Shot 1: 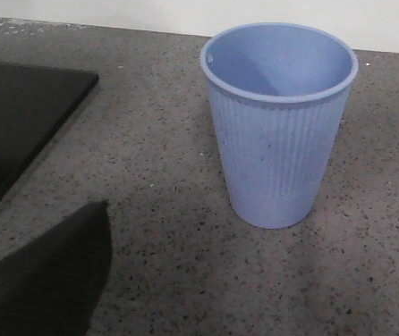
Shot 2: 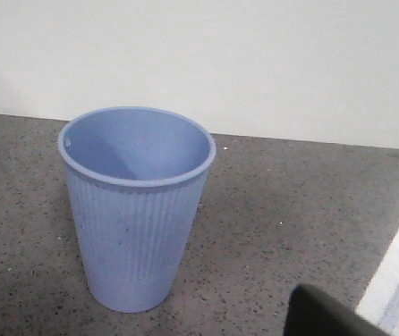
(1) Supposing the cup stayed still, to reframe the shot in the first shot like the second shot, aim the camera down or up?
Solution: Up
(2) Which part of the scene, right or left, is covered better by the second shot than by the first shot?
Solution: Right
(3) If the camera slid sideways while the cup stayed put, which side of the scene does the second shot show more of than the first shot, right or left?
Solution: Right
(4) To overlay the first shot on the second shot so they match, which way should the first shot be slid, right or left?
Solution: Left
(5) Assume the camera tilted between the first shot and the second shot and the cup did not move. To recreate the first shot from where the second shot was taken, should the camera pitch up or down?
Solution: Down
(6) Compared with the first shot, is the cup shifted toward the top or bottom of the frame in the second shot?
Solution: Bottom
